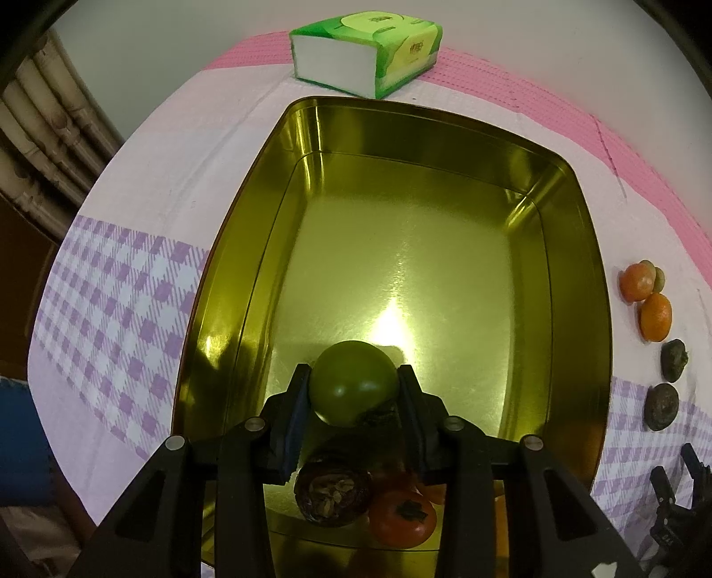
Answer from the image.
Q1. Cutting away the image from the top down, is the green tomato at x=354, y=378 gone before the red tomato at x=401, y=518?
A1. Yes

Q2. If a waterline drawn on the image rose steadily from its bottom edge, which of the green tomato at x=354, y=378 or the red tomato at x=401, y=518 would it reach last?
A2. The green tomato

